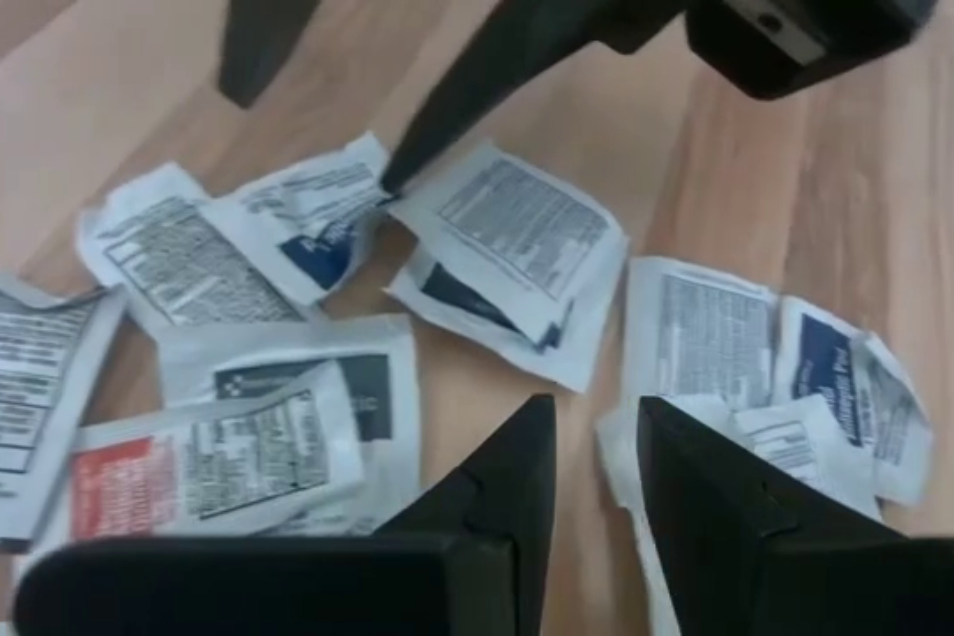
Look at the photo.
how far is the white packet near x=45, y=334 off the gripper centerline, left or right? About 0.112m left.
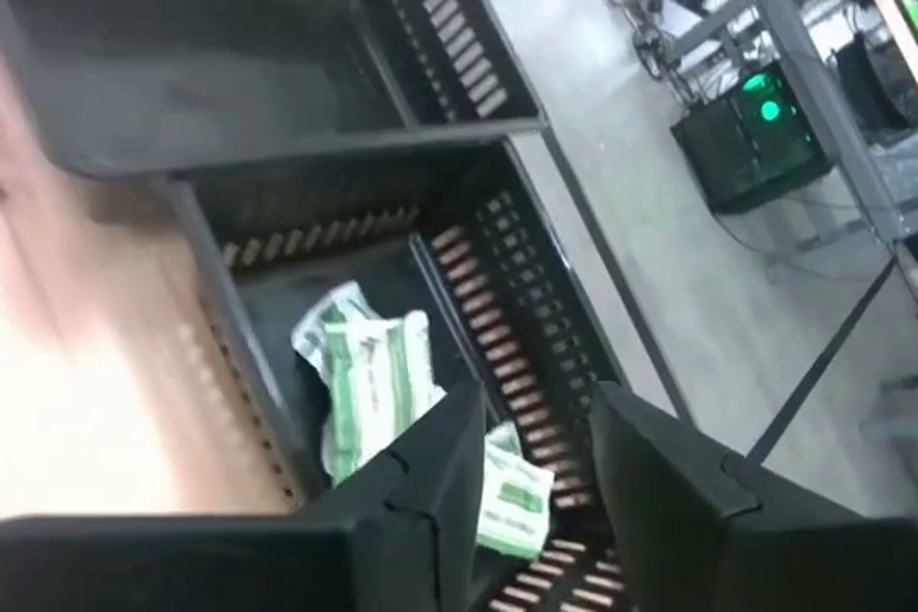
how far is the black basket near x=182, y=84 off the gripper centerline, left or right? About 0.110m left.
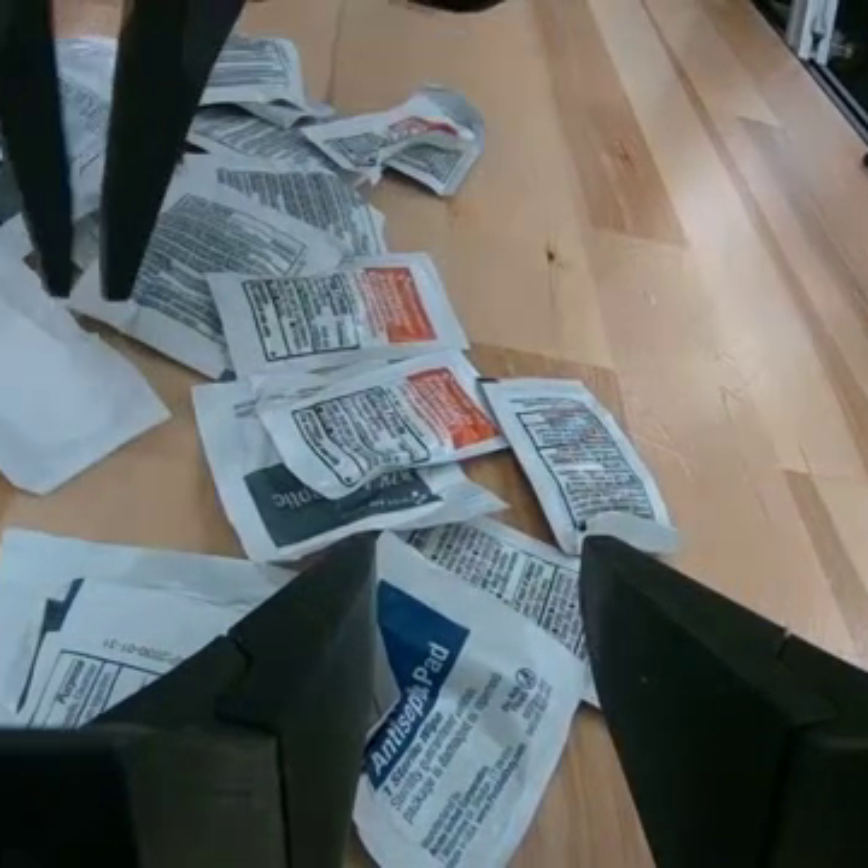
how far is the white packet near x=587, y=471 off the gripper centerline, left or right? About 0.029m right.
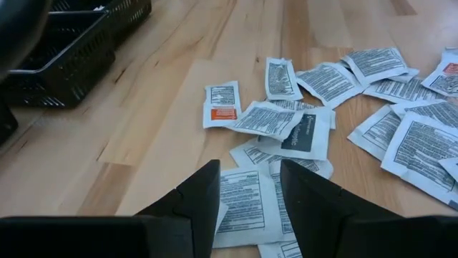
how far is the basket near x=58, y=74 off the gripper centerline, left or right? About 0.156m left.
